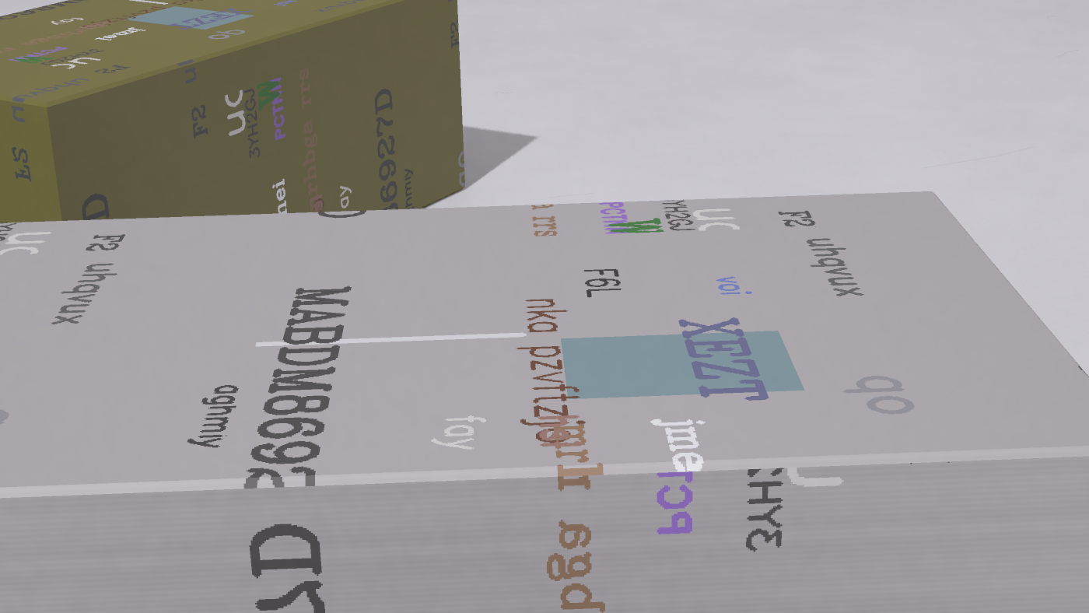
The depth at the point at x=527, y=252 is 23.3 centimetres.
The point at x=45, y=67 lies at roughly 37.0 centimetres from the camera.
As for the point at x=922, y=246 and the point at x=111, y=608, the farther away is the point at x=922, y=246.
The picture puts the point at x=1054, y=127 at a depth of 52.1 centimetres.
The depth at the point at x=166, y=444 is 17.9 centimetres.
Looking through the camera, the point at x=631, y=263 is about 22.8 centimetres away.
